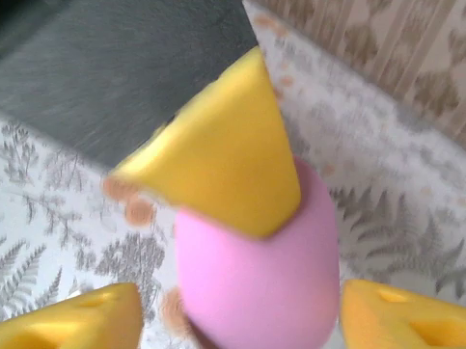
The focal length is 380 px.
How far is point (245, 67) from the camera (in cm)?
6.8
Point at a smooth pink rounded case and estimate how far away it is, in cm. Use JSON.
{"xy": [260, 296], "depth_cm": 9.0}
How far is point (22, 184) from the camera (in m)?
0.377
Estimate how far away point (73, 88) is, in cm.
6.9
